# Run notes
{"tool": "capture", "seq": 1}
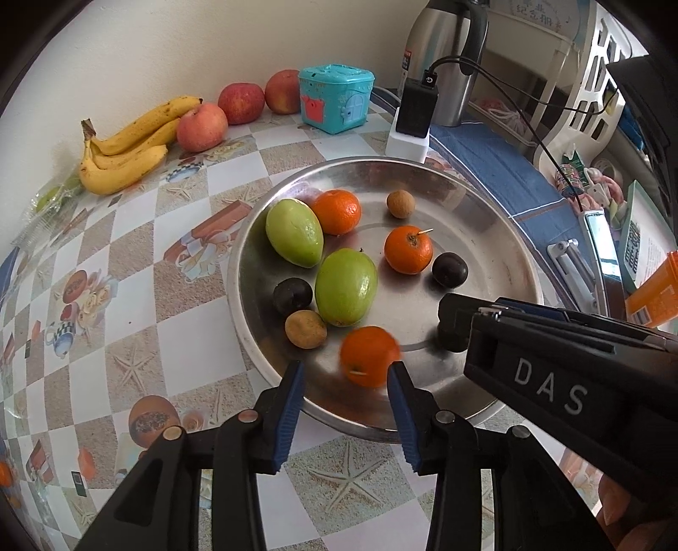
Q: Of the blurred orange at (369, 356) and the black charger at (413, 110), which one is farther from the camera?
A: The black charger
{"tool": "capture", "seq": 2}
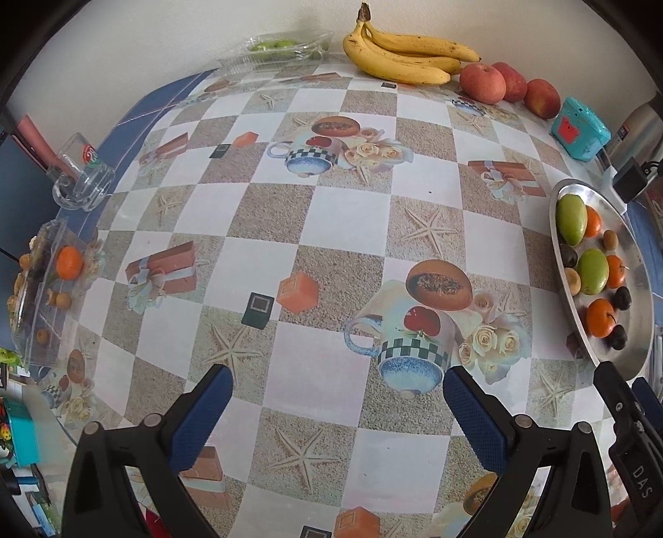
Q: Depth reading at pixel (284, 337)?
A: 17.2 centimeters
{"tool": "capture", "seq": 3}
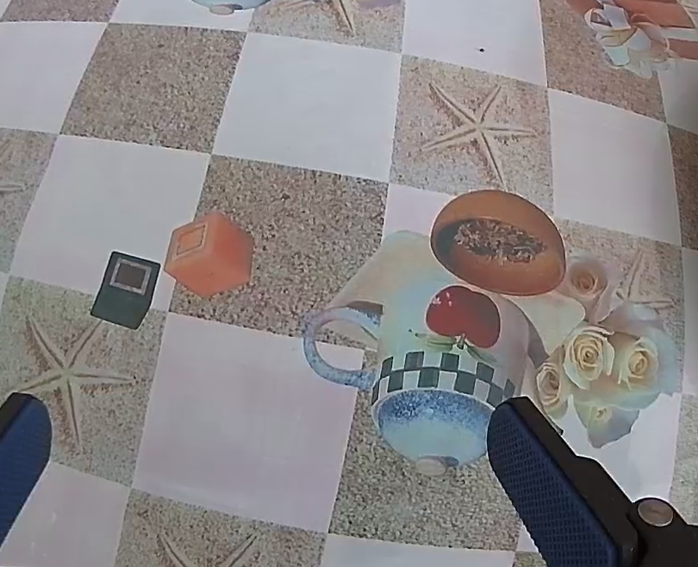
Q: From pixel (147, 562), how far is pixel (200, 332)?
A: 8.3 centimeters
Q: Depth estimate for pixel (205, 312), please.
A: 17.3 centimeters
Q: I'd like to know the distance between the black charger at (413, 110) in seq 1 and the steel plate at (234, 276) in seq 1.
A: 25.0 centimeters
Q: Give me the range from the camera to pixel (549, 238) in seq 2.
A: 18.6 centimeters
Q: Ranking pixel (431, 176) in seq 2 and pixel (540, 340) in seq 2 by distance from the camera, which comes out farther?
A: Pixel (431, 176) in seq 2
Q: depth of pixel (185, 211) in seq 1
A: 22.0 centimeters
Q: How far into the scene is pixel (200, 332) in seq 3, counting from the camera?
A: 17.1 centimeters
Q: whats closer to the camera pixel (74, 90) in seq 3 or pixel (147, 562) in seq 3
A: Pixel (147, 562) in seq 3
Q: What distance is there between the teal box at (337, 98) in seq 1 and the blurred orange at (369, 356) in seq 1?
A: 29.1 centimeters
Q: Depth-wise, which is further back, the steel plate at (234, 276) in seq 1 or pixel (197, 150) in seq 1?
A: Pixel (197, 150) in seq 1
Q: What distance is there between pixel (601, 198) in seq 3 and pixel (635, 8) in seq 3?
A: 12.8 centimeters
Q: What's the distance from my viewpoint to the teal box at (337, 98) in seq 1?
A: 24.4 centimeters
